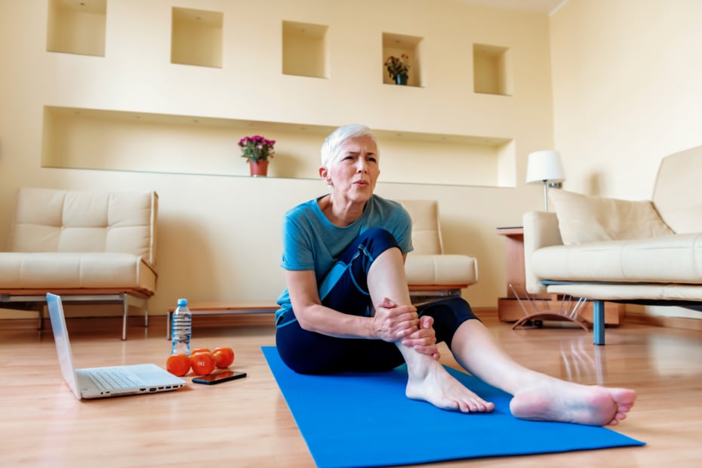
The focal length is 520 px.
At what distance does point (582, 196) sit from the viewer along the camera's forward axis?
2.96 metres

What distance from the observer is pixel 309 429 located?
110 cm

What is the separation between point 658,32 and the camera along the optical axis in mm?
3717

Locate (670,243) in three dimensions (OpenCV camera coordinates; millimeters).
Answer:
(1258, 37, 2039)

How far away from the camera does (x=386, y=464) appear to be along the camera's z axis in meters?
0.89

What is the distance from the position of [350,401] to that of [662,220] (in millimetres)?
2547

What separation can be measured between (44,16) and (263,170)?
6.46 ft

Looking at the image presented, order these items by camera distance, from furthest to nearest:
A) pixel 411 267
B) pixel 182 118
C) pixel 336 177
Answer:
pixel 182 118
pixel 411 267
pixel 336 177

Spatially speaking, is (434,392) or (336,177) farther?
(336,177)

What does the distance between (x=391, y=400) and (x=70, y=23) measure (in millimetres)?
4315

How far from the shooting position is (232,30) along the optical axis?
427cm

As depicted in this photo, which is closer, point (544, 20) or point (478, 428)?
point (478, 428)

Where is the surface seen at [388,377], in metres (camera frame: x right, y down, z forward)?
(0.12, 0.45, 1.64)

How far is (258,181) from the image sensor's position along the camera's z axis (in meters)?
4.21

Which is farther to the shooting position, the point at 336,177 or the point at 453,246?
the point at 453,246

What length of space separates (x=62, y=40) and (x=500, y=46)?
382cm

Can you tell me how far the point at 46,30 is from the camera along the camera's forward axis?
12.7 ft

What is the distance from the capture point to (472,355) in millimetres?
1300

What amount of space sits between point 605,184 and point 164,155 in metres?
3.64

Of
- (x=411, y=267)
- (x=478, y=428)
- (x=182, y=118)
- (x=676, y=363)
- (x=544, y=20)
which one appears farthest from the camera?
(x=544, y=20)

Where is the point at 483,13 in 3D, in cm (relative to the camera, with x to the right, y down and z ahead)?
(125, -208, 489)

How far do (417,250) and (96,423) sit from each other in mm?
3184

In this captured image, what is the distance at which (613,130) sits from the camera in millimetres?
4148
